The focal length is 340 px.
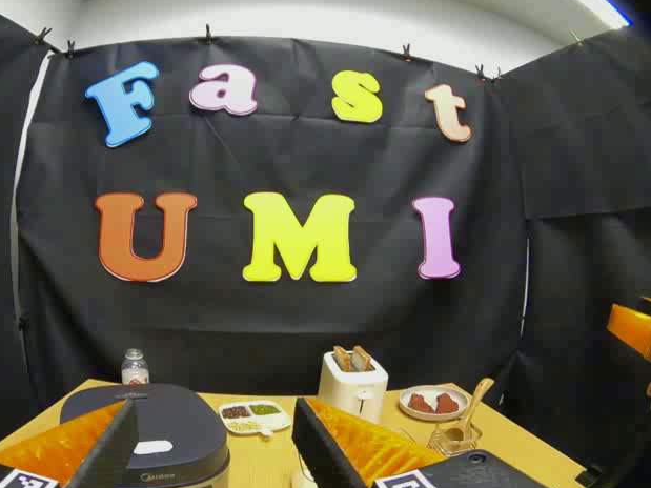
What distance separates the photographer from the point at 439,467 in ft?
0.25

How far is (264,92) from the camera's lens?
1.00m

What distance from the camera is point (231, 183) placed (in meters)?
0.94

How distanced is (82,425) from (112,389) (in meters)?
0.42

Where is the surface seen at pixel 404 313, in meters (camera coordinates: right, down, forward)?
(0.249, 0.233, 0.990)

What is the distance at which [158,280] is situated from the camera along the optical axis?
33.51 inches

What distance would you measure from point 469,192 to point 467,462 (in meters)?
1.08

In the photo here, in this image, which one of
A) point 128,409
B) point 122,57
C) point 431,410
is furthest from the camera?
point 122,57

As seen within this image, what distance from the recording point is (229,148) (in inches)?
37.28

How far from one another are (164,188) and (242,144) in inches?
11.05

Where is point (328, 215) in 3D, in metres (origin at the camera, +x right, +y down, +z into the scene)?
(0.012, -0.097, 1.007)

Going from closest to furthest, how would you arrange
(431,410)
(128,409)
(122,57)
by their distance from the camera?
(128,409), (431,410), (122,57)

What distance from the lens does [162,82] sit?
2.982 ft

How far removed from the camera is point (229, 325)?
89.5 cm

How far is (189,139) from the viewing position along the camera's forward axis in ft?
3.02

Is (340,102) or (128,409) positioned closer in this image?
(128,409)

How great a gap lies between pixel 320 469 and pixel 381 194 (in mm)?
995

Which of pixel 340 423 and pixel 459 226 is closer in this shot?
pixel 340 423

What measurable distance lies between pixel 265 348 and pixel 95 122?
985mm

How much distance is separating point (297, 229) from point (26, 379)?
103.3cm

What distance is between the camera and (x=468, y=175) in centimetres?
104.2

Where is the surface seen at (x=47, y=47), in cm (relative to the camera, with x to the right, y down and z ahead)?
(-93.6, -88.8, 71.9)

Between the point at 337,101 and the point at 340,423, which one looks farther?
the point at 337,101
